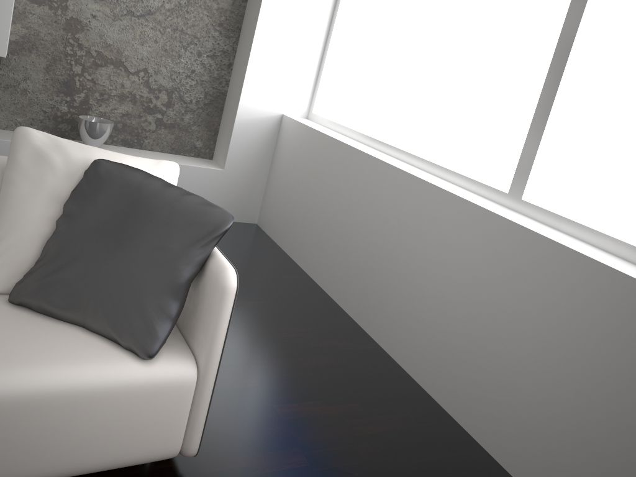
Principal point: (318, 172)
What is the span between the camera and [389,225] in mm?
2813

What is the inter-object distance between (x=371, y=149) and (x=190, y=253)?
1.87 meters

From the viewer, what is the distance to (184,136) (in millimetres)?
4052

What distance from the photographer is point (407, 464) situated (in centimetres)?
193

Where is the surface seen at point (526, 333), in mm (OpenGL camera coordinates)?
(777, -598, -2039)

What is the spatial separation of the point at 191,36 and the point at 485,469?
3158 mm

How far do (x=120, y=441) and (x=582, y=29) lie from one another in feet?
7.33

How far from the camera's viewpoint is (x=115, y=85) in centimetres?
373

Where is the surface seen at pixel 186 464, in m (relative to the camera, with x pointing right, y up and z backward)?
(-0.40, -0.89, -1.67)

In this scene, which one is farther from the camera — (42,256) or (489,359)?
(489,359)

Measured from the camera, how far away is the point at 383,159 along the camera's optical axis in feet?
9.73

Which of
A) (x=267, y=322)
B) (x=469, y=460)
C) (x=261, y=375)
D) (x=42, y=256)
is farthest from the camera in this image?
(x=267, y=322)

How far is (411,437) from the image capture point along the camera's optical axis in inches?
82.2

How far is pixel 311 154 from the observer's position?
361 cm

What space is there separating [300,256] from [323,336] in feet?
2.99

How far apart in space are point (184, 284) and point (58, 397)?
405mm

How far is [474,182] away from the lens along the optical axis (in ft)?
8.61

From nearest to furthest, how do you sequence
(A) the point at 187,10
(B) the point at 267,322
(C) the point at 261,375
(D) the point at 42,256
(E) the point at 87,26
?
1. (D) the point at 42,256
2. (C) the point at 261,375
3. (B) the point at 267,322
4. (E) the point at 87,26
5. (A) the point at 187,10

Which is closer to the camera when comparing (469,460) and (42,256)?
(42,256)

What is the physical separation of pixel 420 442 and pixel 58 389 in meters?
1.35

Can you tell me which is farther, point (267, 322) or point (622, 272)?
point (267, 322)

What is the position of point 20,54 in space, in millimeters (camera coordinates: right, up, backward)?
(-1862, 743, -3426)

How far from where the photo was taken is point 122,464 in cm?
149
